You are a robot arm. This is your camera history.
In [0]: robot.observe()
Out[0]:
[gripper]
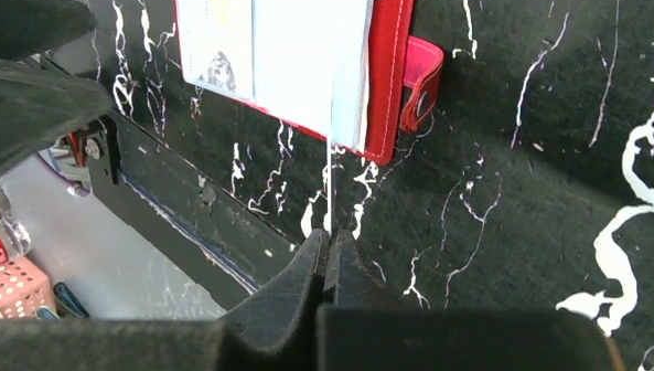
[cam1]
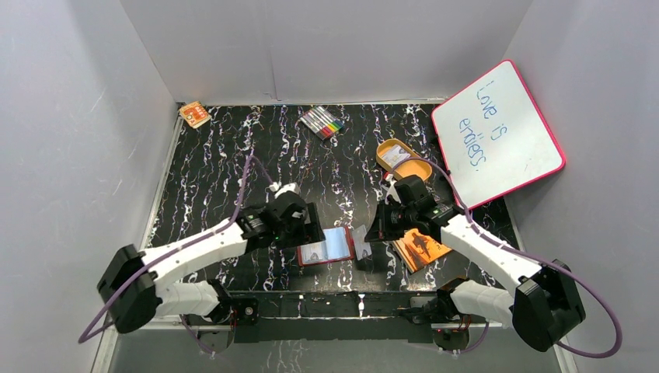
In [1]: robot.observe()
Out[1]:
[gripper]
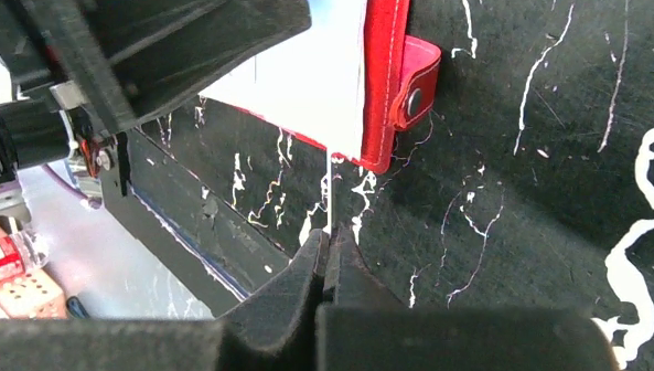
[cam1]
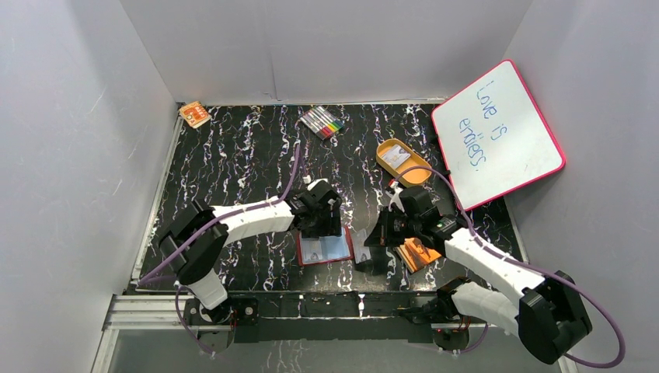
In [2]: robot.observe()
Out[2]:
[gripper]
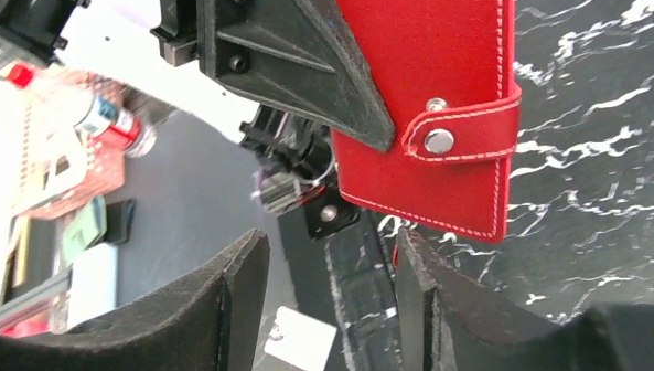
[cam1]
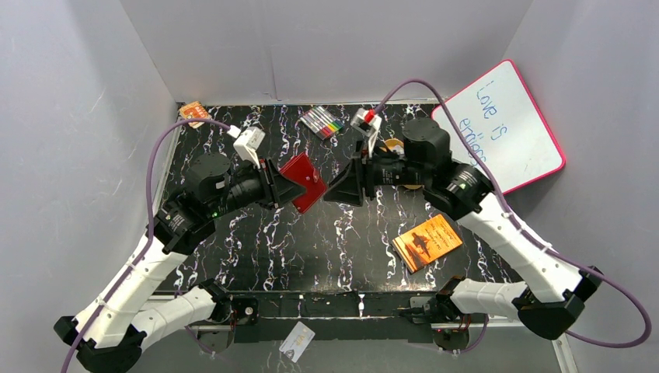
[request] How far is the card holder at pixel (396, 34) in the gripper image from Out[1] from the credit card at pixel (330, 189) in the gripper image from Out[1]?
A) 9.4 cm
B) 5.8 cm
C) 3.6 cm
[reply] A
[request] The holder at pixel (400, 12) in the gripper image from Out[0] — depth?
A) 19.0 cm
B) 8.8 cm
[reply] A
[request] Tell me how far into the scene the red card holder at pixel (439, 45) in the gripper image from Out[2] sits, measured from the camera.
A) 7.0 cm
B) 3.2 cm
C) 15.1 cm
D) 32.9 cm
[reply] C
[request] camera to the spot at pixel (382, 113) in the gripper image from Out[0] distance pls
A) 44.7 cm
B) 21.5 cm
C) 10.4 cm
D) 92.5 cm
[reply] B
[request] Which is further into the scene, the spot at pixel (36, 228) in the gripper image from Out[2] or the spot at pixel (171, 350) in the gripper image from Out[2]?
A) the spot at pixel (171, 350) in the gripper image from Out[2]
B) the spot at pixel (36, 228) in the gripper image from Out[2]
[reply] B
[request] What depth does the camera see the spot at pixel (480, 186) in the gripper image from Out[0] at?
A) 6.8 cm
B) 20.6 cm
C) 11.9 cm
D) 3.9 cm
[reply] B
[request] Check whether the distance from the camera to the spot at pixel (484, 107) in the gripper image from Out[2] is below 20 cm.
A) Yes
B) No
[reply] A
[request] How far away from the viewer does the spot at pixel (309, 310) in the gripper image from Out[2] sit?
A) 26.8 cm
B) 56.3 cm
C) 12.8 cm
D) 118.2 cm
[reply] B
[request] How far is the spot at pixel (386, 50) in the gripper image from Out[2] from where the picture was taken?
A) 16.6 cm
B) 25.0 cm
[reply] A
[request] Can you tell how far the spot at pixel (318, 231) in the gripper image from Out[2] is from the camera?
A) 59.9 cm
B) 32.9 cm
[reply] A
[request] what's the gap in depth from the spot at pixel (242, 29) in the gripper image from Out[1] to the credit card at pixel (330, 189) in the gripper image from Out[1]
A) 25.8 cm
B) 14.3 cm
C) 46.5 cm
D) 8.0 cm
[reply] D
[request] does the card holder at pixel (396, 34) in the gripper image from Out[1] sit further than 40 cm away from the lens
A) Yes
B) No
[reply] B
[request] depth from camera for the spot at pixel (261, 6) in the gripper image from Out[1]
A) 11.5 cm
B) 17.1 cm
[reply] B
